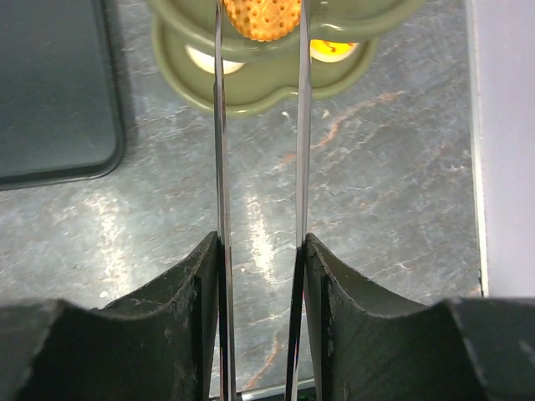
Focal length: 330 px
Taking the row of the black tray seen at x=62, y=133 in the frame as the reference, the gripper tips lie below it.
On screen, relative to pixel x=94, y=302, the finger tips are higher.
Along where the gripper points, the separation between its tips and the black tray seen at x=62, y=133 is 0.20m.
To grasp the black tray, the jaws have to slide left.
